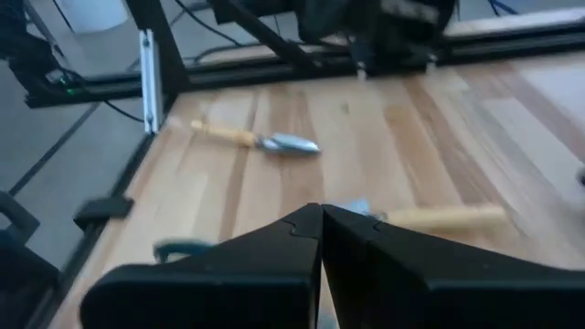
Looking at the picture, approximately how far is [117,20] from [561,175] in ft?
12.989

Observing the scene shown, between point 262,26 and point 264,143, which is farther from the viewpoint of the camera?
point 262,26

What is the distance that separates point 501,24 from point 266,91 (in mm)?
449

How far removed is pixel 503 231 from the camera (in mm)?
255

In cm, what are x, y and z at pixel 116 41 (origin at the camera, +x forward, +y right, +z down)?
(291.9, -175.2, -123.0)

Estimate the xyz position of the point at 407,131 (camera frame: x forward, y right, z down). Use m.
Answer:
(0.367, 0.140, -0.043)

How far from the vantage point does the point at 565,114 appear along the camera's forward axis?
13.92 inches

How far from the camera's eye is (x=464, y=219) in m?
0.258

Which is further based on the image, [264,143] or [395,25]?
[264,143]

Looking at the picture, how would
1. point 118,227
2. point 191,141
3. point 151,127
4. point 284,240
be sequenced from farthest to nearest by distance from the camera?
point 151,127, point 191,141, point 118,227, point 284,240

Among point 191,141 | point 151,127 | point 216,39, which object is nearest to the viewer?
point 191,141

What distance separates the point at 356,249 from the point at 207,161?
32.4 centimetres

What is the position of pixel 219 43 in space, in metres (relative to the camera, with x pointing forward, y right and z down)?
(0.605, -0.151, -0.250)

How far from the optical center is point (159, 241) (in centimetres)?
29.0

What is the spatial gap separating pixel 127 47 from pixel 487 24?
9.894ft

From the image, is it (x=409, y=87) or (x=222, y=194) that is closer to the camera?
(x=222, y=194)

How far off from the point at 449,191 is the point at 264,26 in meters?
0.339

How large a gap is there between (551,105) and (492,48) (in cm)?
14.4

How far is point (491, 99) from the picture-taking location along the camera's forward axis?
1.293ft

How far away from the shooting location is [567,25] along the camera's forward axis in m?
0.483

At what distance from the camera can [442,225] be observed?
0.261 meters

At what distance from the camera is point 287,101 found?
0.451 m

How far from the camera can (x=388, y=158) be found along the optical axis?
0.337m
